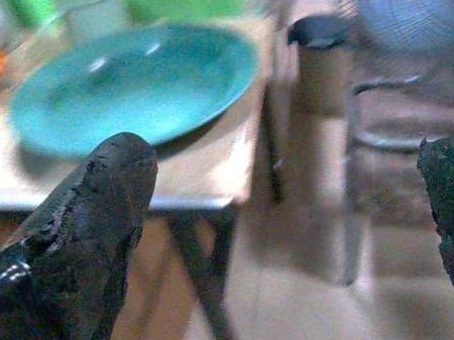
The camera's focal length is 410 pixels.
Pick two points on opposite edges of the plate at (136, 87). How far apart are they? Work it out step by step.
Real size ≈ 22.3 cm
Endpoints: (10, 110), (256, 67)
Size in pixels = √((256 - 10)² + (110 - 67)²) = 250 px
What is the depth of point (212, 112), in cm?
32.4
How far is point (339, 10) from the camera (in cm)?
66.8
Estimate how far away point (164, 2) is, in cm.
53.7
